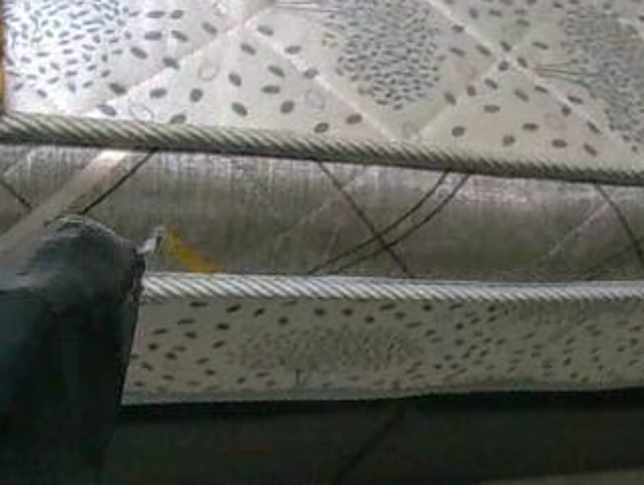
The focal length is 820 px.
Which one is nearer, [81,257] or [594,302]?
[81,257]

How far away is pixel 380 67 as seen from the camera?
405 millimetres

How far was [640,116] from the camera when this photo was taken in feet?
1.454

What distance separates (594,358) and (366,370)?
15.2 centimetres

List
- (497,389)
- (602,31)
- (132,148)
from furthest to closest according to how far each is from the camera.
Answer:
1. (497,389)
2. (602,31)
3. (132,148)

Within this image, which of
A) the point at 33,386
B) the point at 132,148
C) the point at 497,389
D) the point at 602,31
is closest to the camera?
the point at 33,386

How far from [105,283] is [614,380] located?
0.545 meters

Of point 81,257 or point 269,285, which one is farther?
point 269,285

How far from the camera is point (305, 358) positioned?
46.5 centimetres

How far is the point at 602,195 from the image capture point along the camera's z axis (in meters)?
0.410

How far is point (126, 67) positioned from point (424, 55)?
0.496 feet

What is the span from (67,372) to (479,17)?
0.413m

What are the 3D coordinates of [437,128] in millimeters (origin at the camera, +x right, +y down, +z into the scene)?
(55, -55, 396)

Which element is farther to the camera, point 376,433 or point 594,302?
point 376,433

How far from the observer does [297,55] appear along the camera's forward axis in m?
0.393

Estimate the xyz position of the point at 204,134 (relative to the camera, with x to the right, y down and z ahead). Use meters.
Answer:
(-0.049, -0.046, 0.349)

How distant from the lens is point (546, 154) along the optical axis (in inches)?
16.03

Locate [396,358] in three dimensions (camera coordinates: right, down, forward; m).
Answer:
(0.043, 0.067, 0.481)

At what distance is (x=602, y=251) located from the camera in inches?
16.74

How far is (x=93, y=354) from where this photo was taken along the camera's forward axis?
0.081 m

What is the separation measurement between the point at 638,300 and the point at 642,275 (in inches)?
0.69

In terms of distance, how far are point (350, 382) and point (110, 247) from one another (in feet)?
1.394

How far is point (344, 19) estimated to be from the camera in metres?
0.417
